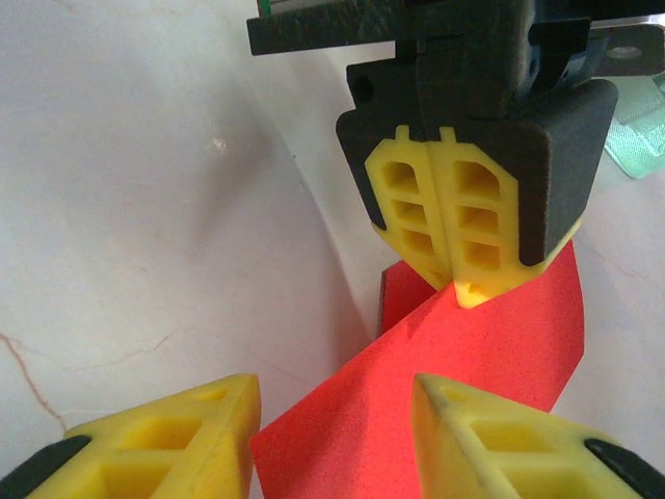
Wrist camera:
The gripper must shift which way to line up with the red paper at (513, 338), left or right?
My answer: right.
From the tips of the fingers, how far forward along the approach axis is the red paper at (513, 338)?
Something like 6.6 centimetres.
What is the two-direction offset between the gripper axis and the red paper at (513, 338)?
Shift 7.4 centimetres to the right and 3.6 centimetres down.
